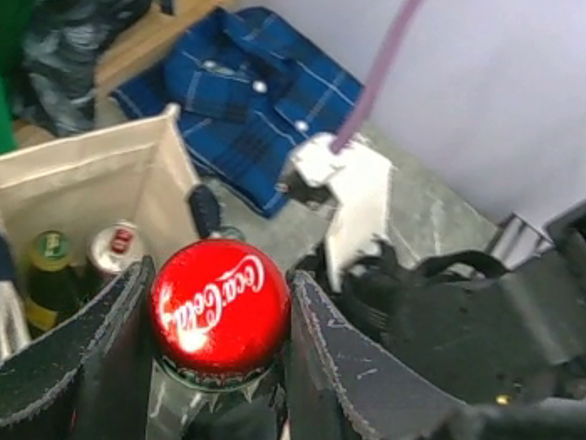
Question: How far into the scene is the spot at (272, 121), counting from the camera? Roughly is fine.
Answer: It's roughly 809 mm from the lens.

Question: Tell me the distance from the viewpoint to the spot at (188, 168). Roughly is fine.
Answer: About 468 mm from the camera.

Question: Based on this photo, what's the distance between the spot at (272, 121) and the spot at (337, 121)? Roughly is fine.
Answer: Just about 100 mm.

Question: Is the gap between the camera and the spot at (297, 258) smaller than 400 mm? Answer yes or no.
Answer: no

